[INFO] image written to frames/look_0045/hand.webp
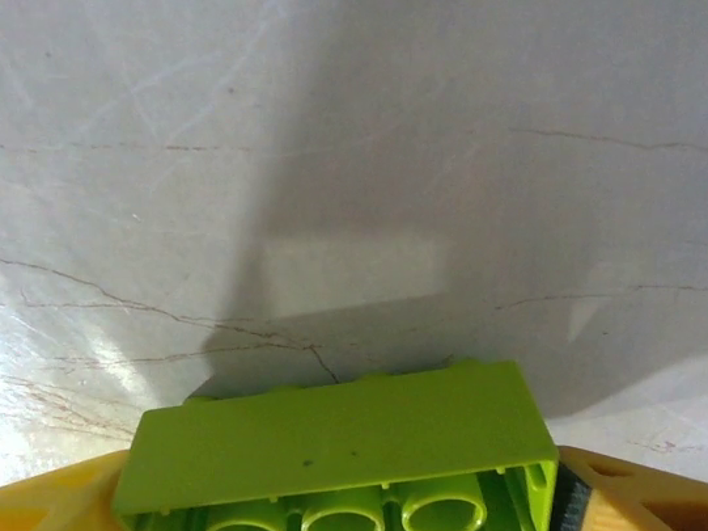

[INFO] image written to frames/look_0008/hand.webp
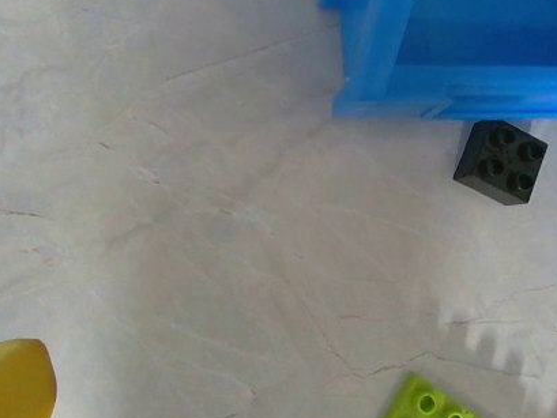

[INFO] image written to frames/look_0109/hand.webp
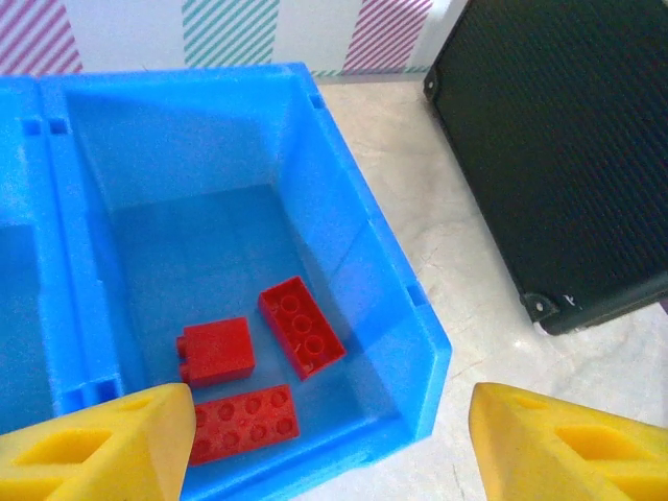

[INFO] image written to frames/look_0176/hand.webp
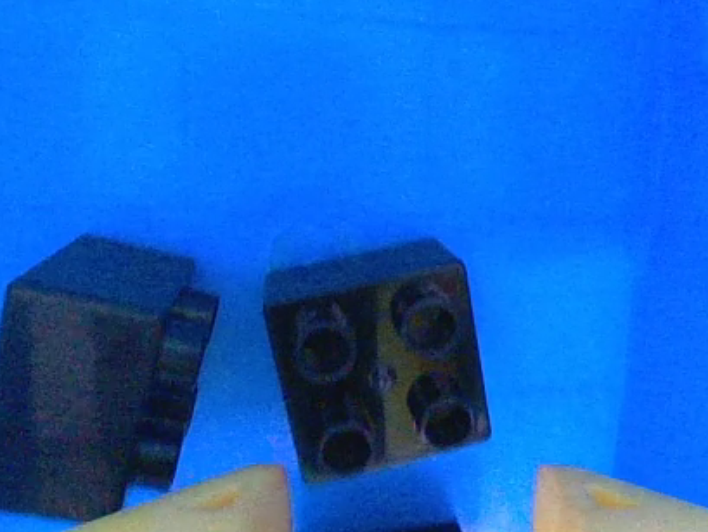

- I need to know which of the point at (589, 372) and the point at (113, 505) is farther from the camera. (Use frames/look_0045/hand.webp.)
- the point at (589, 372)
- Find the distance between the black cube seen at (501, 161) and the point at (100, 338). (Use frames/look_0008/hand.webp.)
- roughly 8 inches
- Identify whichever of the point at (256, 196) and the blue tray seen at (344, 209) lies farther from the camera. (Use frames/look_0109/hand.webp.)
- the point at (256, 196)
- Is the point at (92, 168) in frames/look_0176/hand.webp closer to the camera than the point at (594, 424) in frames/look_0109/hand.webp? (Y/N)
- N
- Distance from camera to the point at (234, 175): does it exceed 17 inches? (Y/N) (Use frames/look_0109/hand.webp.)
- N
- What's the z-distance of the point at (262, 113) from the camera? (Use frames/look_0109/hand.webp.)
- roughly 11 inches
